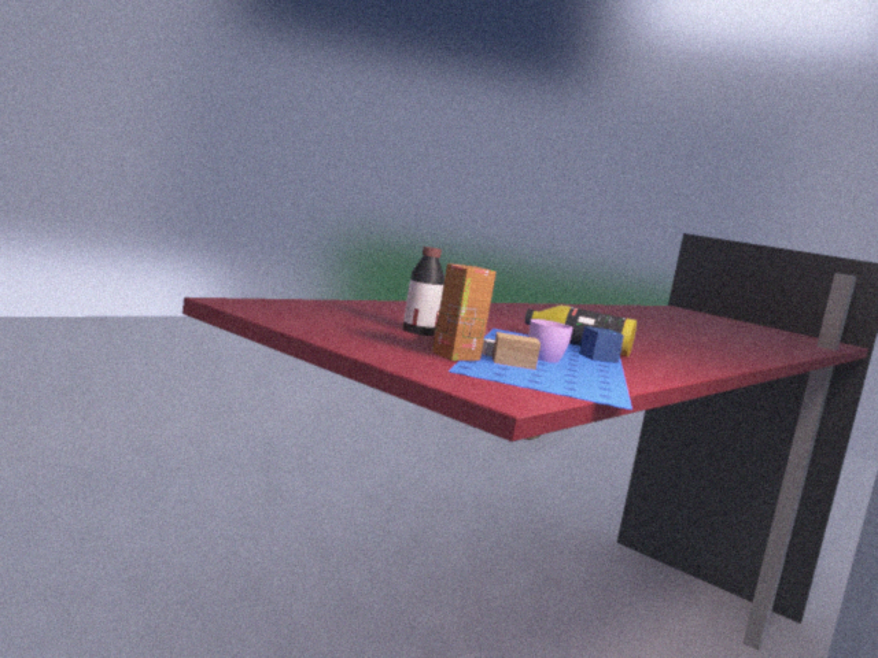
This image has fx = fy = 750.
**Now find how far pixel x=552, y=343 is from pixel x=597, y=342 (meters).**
roughly 0.129 m

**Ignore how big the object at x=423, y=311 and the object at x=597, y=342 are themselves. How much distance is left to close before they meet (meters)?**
roughly 0.251 m

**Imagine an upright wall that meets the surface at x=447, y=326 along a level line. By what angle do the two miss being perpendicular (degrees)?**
roughly 90°

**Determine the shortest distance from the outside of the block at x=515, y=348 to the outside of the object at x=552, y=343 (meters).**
roughly 0.032 m

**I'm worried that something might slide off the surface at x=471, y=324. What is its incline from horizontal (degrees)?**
roughly 90°

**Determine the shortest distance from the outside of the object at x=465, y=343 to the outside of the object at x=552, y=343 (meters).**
roughly 0.115 m

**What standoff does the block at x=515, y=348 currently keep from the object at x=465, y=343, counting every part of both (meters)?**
roughly 0.021 m

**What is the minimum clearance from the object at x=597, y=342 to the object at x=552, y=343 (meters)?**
roughly 0.075 m

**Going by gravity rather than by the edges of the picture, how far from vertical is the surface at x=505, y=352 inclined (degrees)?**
roughly 0°

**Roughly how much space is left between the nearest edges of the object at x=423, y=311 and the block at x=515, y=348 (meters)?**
roughly 0.144 m

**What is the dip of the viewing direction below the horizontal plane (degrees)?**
roughly 9°

